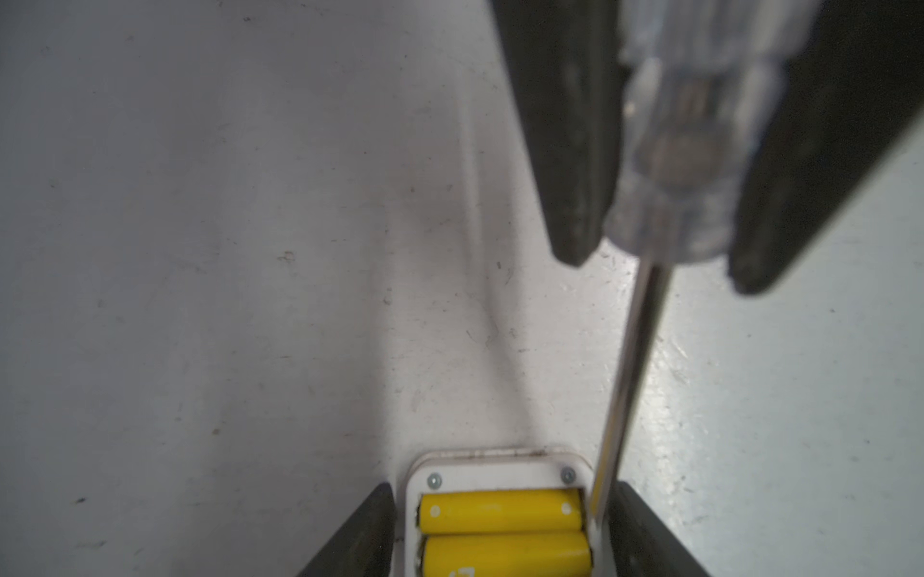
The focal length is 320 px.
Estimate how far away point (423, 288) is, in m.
0.11
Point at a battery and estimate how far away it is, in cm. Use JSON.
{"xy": [544, 509], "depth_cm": 9.1}
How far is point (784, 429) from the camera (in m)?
0.10
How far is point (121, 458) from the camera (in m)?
0.10
